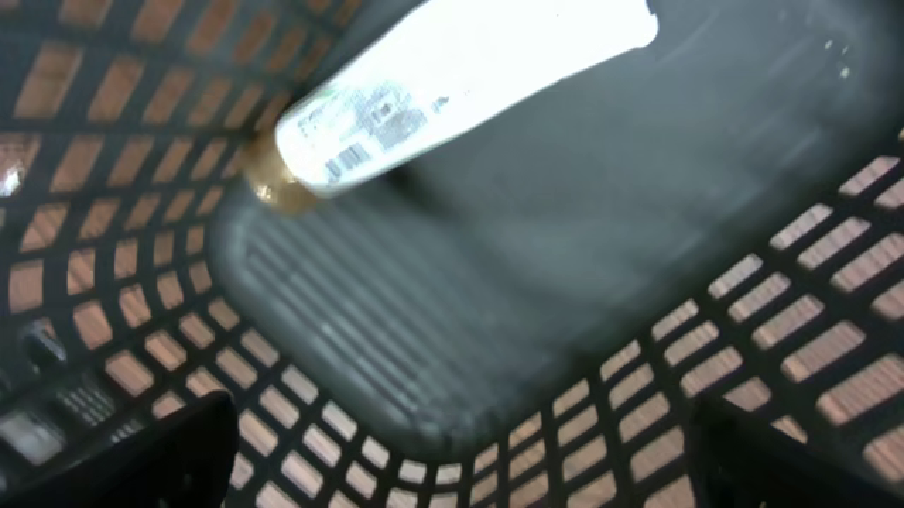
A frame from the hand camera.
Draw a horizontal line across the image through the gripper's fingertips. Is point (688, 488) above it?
Nope
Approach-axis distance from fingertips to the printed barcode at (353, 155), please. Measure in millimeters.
155 millimeters
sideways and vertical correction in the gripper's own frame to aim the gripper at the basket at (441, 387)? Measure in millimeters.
Left by 8 millimeters and down by 142 millimeters
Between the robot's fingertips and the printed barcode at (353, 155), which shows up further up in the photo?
The printed barcode at (353, 155)
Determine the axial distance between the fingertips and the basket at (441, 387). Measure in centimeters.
16.5 centimeters
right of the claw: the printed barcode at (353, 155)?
Nope
